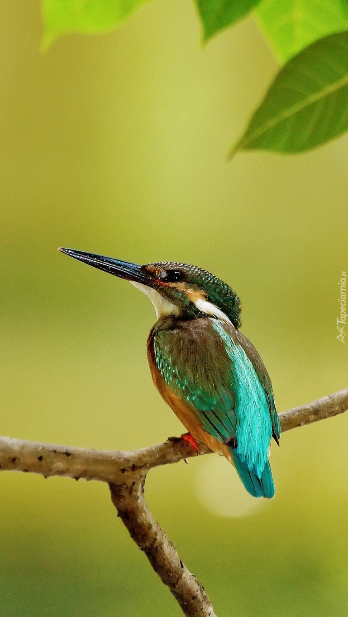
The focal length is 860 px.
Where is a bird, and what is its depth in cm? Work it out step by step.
Position in the image: (205, 365)
Edge pixels: (150, 265), (274, 494)
Size in pixels = sqrt((274 - 150)^2 + (494 - 265)^2) = 260 px
True size: about 10.8 cm
Distance = focal length * true size / size in pixels = 860 * 10.8 / 260 = 35.7 cm
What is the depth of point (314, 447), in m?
0.41
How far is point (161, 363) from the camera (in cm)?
35.9
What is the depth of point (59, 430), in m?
0.39
